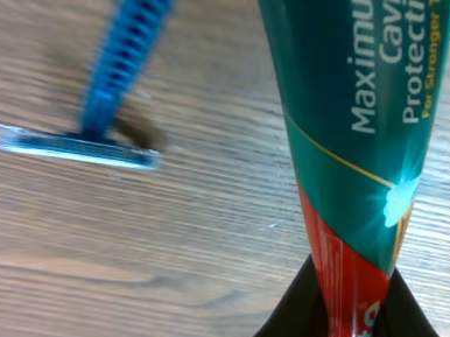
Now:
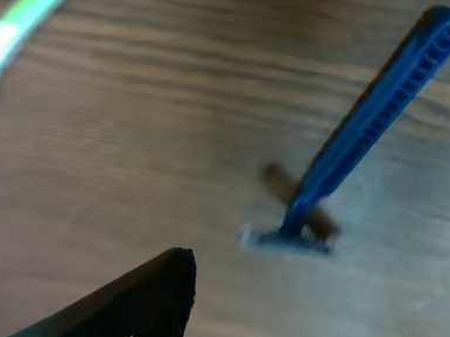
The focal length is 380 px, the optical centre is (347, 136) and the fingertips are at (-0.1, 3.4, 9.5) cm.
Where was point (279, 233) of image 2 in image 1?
[68, 133]
